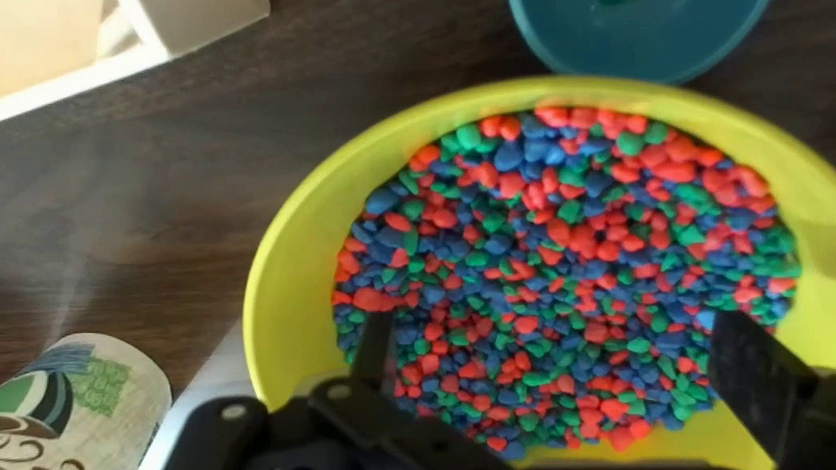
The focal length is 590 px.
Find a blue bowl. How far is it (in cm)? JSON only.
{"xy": [657, 37], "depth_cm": 15.6}
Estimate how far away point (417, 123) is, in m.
0.127
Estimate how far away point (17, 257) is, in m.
0.253
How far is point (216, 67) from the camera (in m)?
0.196
